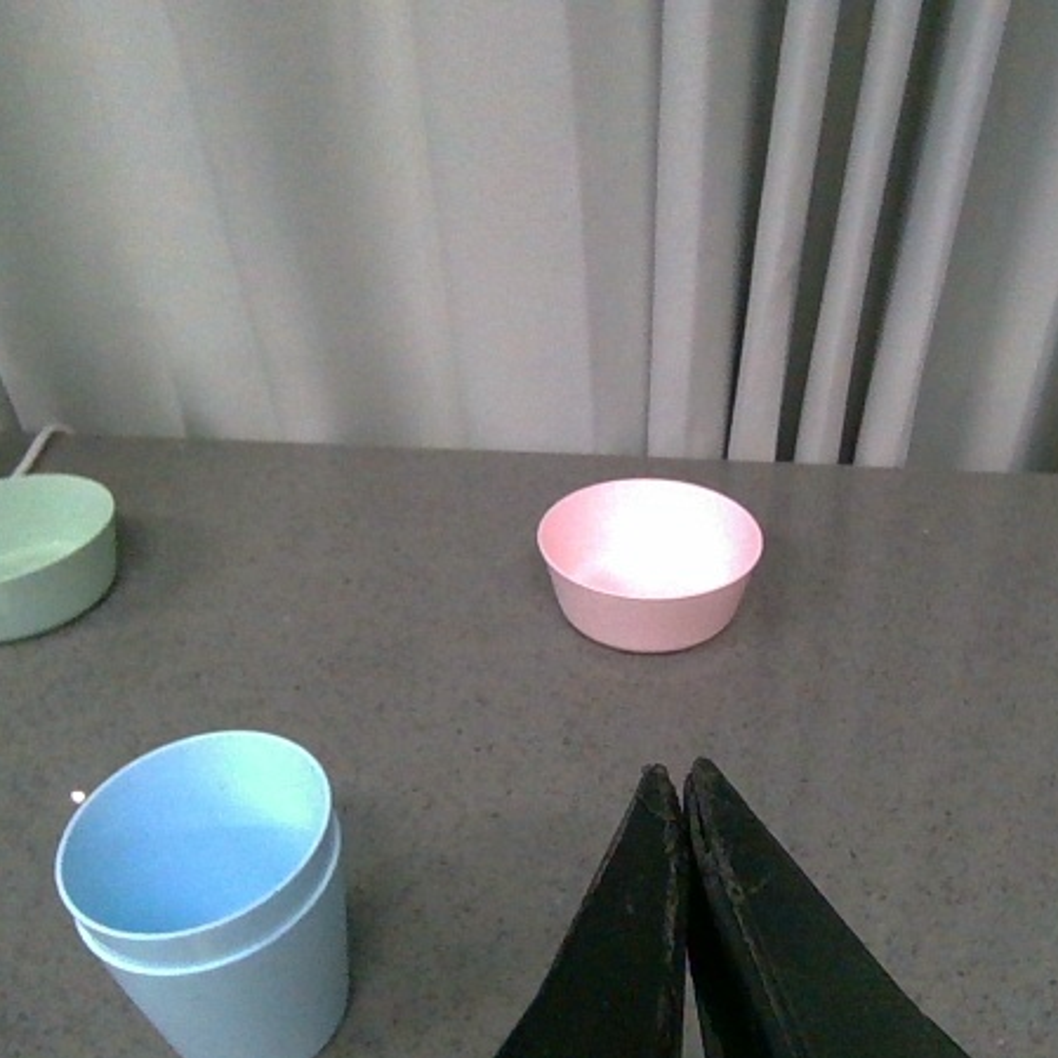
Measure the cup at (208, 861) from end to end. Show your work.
Actual size ~ 11.1 cm
Edges: (127, 763), (340, 1021)
Size in pixels = sqrt((340 - 127)**2 + (1021 - 763)**2) = 335 px
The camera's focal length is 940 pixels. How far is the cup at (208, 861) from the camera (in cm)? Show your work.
Depth = focal length * actual size / size in pixels = 940 * 11.1 / 335 = 31.1 cm
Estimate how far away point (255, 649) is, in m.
0.499
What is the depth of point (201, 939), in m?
0.252
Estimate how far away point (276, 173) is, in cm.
59.8
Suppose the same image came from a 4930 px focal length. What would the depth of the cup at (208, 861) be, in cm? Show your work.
Depth = focal length * actual size / size in pixels = 4930 * 11.1 / 335 = 163.4 cm
